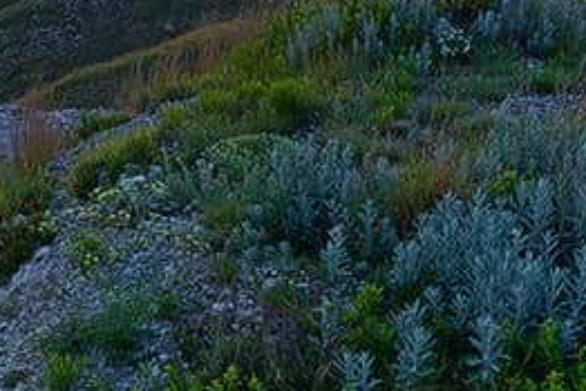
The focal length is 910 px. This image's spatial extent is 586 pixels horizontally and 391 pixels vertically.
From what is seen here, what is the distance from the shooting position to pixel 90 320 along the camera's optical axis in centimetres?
491

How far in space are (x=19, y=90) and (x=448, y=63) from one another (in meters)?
20.1

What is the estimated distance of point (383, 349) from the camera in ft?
14.5

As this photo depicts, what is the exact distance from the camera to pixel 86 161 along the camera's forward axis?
6811 millimetres

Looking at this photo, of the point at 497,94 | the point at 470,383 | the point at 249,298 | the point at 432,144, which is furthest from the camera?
the point at 497,94

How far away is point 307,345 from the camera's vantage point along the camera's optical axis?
453 centimetres

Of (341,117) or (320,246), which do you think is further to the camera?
(341,117)

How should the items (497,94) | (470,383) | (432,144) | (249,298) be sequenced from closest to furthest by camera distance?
(470,383), (249,298), (432,144), (497,94)

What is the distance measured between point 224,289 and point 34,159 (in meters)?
3.20

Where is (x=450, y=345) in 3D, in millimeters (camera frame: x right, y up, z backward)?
(778, -735, -4499)

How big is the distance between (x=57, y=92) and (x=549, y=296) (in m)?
16.8

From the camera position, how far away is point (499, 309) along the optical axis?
14.2 feet

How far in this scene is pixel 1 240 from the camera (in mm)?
6256

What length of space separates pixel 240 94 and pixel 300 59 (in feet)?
3.37

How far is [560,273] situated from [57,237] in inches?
131

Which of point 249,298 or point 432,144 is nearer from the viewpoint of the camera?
point 249,298

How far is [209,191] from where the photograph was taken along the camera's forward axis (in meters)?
5.88

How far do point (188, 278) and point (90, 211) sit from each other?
1.22 meters

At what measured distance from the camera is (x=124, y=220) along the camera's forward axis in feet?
19.0

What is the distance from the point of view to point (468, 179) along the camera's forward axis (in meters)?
5.44

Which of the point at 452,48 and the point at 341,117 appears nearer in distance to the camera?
the point at 341,117

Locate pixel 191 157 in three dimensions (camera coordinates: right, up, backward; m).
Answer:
(-0.75, 0.28, -6.72)

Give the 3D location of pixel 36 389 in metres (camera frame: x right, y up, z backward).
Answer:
(-1.30, -0.98, -4.71)
